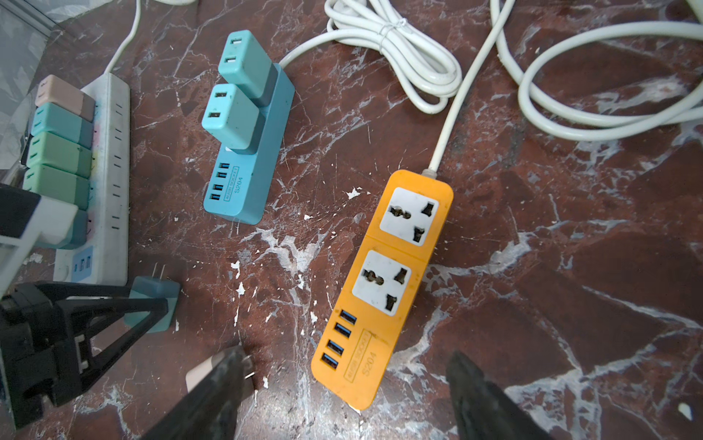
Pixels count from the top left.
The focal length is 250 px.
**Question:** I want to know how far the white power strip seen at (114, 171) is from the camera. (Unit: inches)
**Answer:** about 12.7 inches

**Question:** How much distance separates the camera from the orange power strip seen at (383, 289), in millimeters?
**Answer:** about 178 millimeters

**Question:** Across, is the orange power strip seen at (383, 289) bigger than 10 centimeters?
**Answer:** nope

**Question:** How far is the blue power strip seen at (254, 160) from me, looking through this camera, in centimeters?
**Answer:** about 24.1 centimeters

